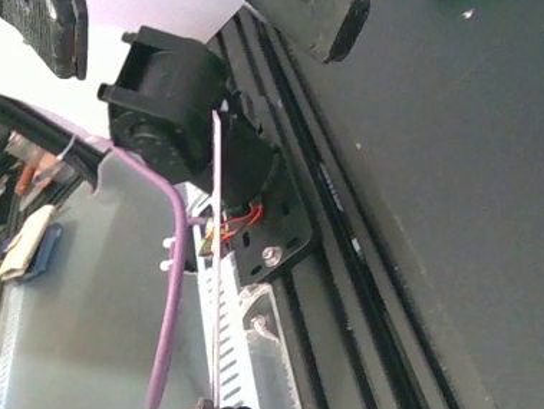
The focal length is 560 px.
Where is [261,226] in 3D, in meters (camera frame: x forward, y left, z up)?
(0.434, 0.008, -0.017)

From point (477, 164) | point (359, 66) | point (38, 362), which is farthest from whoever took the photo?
point (38, 362)

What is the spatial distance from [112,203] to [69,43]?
0.605m

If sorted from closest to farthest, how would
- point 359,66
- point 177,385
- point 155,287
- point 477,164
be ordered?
point 477,164
point 177,385
point 359,66
point 155,287

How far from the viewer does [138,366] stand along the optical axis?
0.473m

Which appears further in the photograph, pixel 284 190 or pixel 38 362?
pixel 38 362

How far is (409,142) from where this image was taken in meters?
0.391

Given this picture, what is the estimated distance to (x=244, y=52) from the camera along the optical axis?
0.609 m

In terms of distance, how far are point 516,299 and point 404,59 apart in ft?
0.715

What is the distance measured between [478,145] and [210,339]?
0.749ft

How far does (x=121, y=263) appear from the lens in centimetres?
59.2

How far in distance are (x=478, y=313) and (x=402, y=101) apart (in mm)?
177

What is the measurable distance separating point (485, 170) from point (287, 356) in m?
0.163

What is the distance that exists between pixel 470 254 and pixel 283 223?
142mm

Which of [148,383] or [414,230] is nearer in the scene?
[414,230]

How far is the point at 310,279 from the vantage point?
38.4 cm

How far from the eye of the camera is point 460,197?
0.340 metres

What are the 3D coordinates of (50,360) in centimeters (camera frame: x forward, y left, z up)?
(59.6, 24.8, -17.6)

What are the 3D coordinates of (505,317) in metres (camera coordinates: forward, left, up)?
(0.284, -0.113, -0.055)

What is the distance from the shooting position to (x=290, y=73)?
0.543 meters

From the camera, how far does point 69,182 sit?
0.829 m

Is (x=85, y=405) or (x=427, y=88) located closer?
(x=427, y=88)

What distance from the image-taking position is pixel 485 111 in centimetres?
36.1
